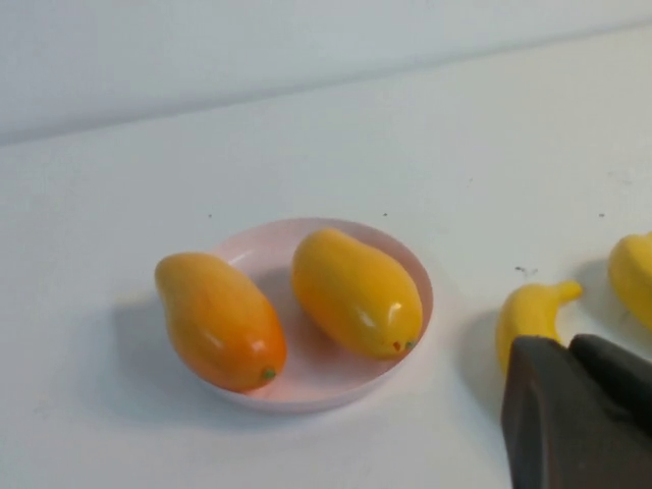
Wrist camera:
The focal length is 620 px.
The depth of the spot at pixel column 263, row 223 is 0.500 meters.
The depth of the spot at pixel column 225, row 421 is 0.379 meters.
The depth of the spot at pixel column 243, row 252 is 0.495 meters.
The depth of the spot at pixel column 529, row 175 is 0.574 meters.
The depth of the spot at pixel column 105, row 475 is 0.355 meters.
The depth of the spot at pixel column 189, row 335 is 0.366 meters.
